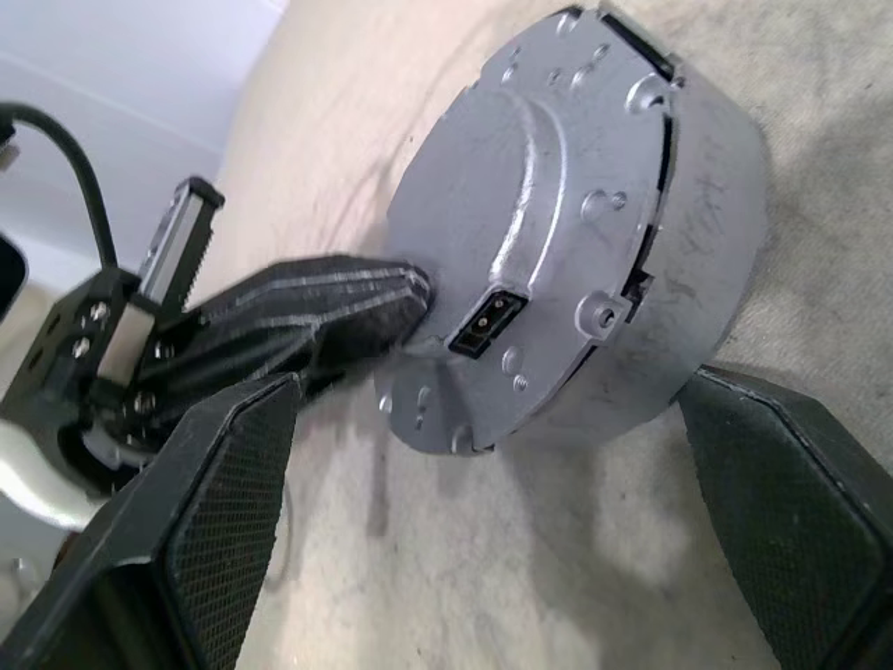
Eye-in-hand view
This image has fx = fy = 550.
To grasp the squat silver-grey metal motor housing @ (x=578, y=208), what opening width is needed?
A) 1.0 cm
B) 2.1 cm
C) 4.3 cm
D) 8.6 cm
D) 8.6 cm
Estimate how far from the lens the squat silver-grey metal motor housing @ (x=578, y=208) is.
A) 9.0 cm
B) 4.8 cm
A) 9.0 cm
